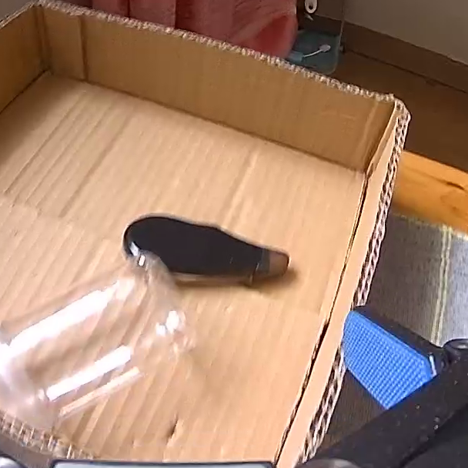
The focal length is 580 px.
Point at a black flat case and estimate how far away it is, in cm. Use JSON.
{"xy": [201, 251], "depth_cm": 29.4}
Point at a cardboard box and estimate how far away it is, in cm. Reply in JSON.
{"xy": [212, 66], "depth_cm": 34.9}
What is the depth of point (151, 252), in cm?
29.2
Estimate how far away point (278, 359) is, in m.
0.265
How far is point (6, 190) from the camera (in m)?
0.333
